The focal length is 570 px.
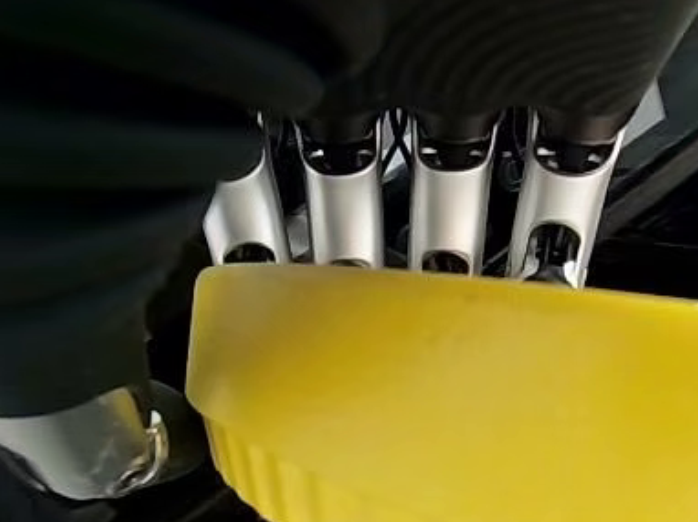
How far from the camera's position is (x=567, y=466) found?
0.06 m

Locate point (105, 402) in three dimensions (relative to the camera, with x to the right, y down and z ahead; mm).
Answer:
(-33, 19, 79)

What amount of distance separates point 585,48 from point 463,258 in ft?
0.24

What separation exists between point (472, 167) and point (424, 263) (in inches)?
1.09

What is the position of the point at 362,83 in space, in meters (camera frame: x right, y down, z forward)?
(0.002, -0.022, 0.078)

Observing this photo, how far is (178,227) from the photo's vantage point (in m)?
0.07

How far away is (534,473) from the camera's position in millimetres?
65

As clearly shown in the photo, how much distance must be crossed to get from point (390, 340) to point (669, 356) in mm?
36

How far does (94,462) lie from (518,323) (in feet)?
0.21

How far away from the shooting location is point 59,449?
80mm

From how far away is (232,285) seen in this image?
0.10 metres

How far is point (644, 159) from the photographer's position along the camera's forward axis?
267 millimetres

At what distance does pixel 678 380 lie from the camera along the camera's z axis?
0.06 meters

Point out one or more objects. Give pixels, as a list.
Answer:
- plate [622, 471]

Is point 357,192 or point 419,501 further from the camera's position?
point 357,192

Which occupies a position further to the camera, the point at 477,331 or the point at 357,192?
the point at 357,192

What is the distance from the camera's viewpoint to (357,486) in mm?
76
